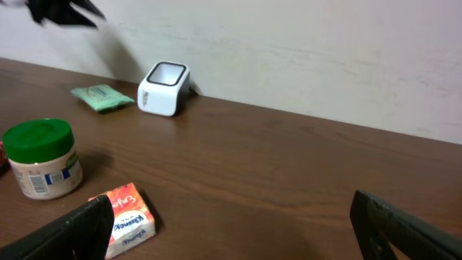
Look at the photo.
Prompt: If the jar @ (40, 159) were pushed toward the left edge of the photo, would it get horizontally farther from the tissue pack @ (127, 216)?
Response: yes

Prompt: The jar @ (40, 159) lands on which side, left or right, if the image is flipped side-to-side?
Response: right

